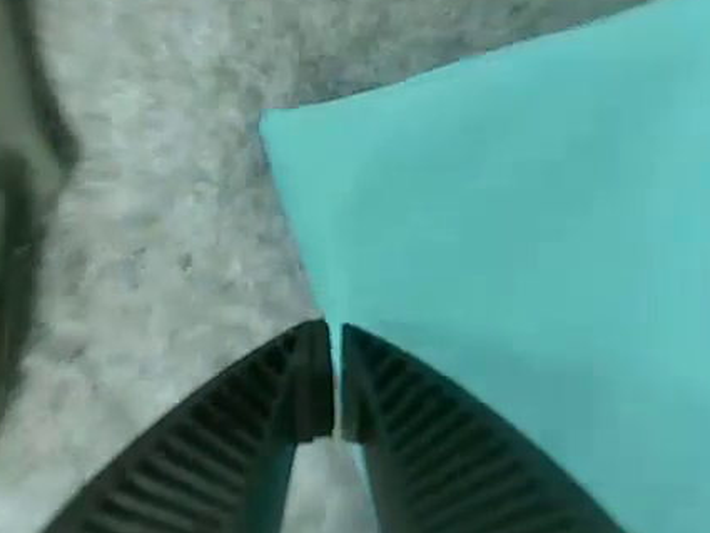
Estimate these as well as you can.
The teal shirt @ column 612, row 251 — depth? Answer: Close to 0.144 metres.
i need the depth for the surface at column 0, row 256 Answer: Around 0.146 metres.
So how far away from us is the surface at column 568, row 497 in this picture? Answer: 0.092 metres or so.
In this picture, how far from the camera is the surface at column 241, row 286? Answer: 0.154 metres from the camera.
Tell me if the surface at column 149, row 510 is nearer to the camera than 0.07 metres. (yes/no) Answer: No.
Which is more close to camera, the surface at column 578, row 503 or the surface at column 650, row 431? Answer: The closer one is the surface at column 578, row 503.
